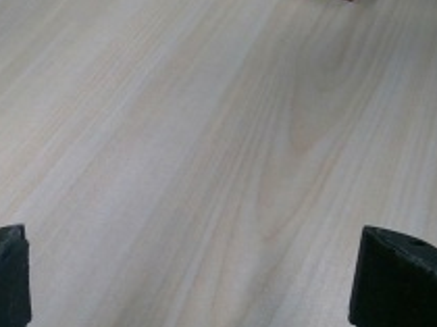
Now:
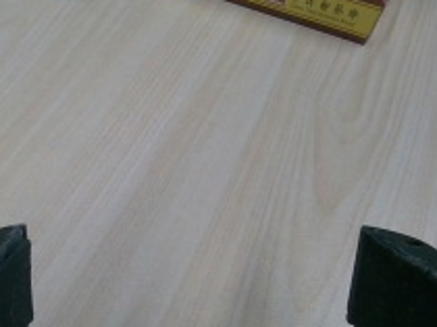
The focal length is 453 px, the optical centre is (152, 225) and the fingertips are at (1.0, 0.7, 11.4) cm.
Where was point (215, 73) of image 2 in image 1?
[201, 26]
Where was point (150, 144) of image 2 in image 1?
[133, 90]
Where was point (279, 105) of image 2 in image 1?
[262, 55]
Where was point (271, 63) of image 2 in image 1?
[258, 17]
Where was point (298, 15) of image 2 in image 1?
out of view
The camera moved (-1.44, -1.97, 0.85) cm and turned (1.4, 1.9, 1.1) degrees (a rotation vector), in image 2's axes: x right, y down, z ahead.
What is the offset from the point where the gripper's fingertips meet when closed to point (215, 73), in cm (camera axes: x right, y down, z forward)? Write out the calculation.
Match in image 1: (201, 26)
Lens distortion: small
Corrected for the turn = (201, 26) rotated by (-1.4, -1.9, -1.1) degrees = (182, 39)
Disparity in y = 39 - 73 = -34 px
Pixels from centre = 39 - 225 = -186 px
Depth = (focal length × move down - pixels from centre × move ahead) / disparity = (453 × (-1.97) - (-186) × 0.85) / (-34) = (-892.41 - (-158.1)) / (-34) = -734.31 / (-34) = 21.6 cm
Right of the camera = (x - centre x) × depth / focal length = (215 - 152) × 21.6 / 453 = 3.0 cm
Down from the camera = (y - centre y) × depth / focal length = (73 - 225) × 21.6 / 453 = -7.2 cm
Offset = (right, down, depth) - fingertips = (3.0, -7.2, 21.6) - (1.0, 0.7, 11.4) = (2.0, -7.9, 10.2) cm
Would the fingertips close on that exact spot? no
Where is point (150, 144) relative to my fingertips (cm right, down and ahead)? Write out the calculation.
Match in image 1: (133, 90)
Lens distortion: small
Corrected for the turn = (133, 90) rotated by (-1.4, -1.9, -1.1) degrees = (116, 102)
Disparity in y = 102 - 144 = -42 px
Pixels from centre = 102 - 225 = -123 px
Depth = (focal length × move down - pixels from centre × move ahead) / disparity = (453 × (-1.97) - (-123) × 0.85) / (-42) = (-892.41 - (-104.55)) / (-42) = -787.86 / (-42) = 18.8 cm
Right of the camera = (x - centre x) × depth / focal length = (150 - 152) × 18.8 / 453 = -0.1 cm
Down from the camera = (y - centre y) × depth / focal length = (144 - 225) × 18.8 / 453 = -3.4 cm
Offset = (right, down, depth) - fingertips = (-0.1, -3.4, 18.8) - (1.0, 0.7, 11.4) = (-1.1, -4.1, 7.4) cm
Would the fingertips close on that exact spot? no
